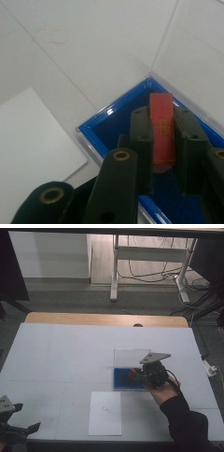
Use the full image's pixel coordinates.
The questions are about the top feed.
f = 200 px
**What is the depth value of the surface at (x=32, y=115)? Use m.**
0.206 meters

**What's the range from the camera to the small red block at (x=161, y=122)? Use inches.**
3.7 inches

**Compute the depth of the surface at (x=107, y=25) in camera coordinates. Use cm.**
26.4 centimeters

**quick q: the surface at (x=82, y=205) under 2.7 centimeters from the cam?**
Nope

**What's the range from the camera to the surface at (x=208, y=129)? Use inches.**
6.1 inches

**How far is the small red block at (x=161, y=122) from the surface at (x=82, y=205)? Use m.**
0.049 meters

